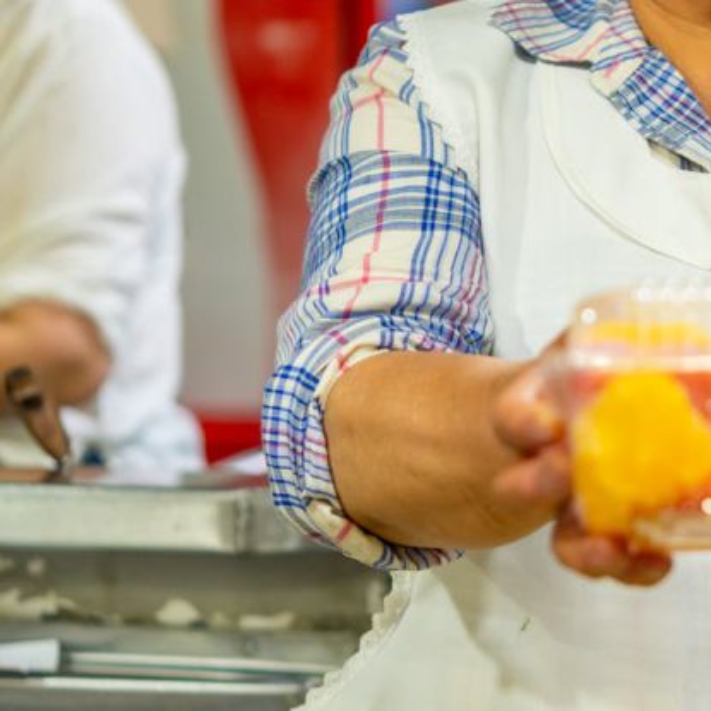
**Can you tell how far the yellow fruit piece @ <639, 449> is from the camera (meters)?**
From where the picture was taken, the yellow fruit piece @ <639, 449> is about 1.188 meters away.

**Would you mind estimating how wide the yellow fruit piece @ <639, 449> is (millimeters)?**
To grasp the yellow fruit piece @ <639, 449>, the gripper must open about 57 millimeters.

